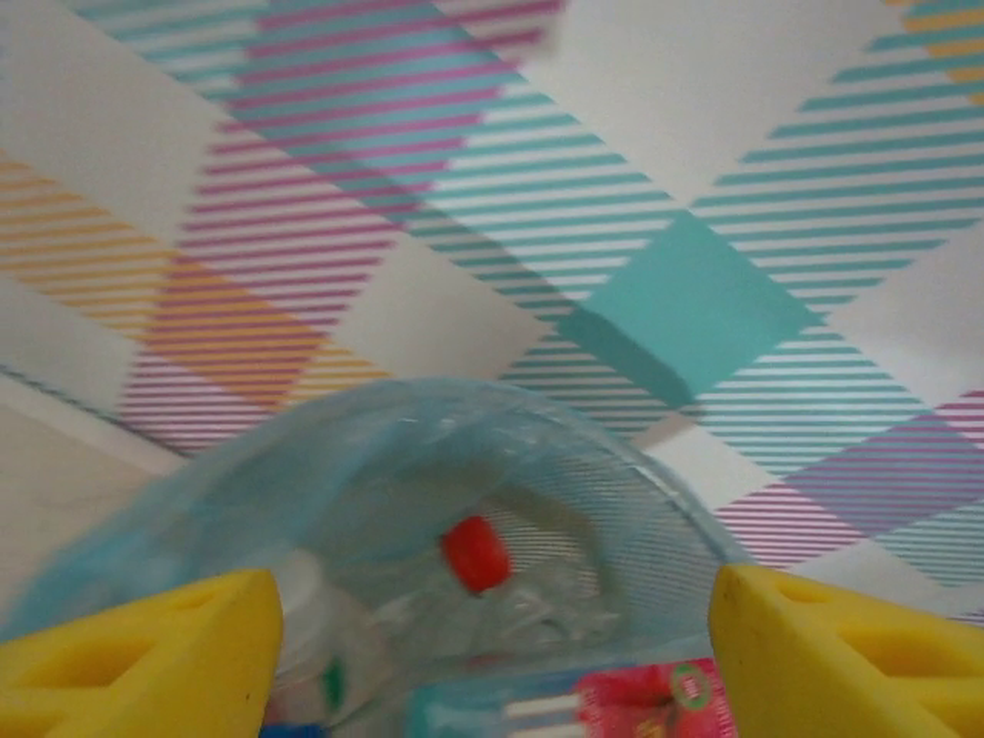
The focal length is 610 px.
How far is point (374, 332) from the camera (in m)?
0.324
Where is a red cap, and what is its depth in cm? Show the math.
Location: (475, 555)
Endpoints: (458, 524), (495, 586)
Span in pixels = √((495 - 458)² + (586 - 524)²) = 72 px
Actual span ≈ 3.0 cm
Depth = focal length · actual span / span in pixels = 610 · 3.0 / 72 = 25.4 cm
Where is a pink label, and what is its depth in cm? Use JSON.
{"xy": [644, 691], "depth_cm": 19.0}
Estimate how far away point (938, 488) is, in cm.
34.3
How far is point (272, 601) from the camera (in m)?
0.091
